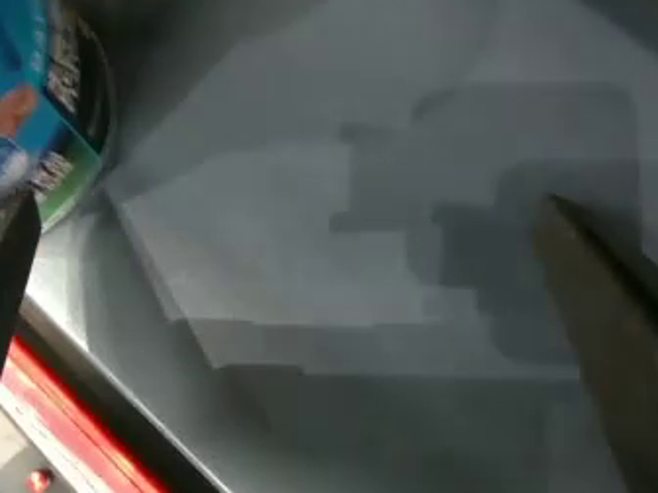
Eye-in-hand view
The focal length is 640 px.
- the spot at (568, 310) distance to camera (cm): 11.8
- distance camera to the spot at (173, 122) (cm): 14.3
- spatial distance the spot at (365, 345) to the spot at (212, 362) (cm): 3.3
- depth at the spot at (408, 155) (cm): 14.6
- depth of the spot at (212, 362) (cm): 13.6
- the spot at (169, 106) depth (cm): 14.4
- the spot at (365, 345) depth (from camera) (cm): 13.9
